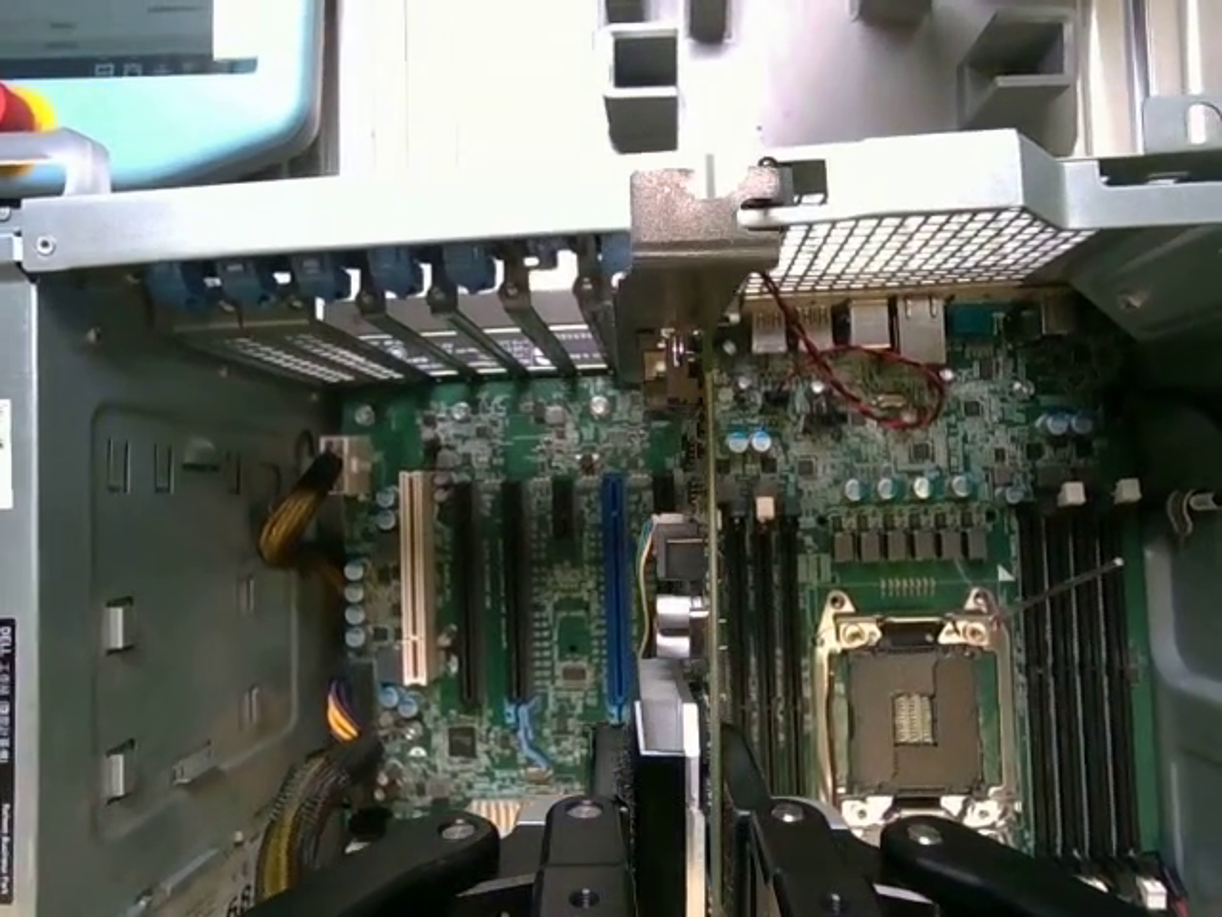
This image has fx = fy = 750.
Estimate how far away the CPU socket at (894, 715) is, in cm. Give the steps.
True span ≈ 7.6 cm
Opposite edges: (818, 716), (1013, 714)
Apparent span = √((1013 - 818)² + (716 - 714)²) = 195 px
Depth = focal length × true span / apparent span = 750 × 7.6 / 195 = 29.2 cm
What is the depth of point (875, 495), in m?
0.301
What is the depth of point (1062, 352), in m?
0.298
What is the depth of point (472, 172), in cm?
16.4
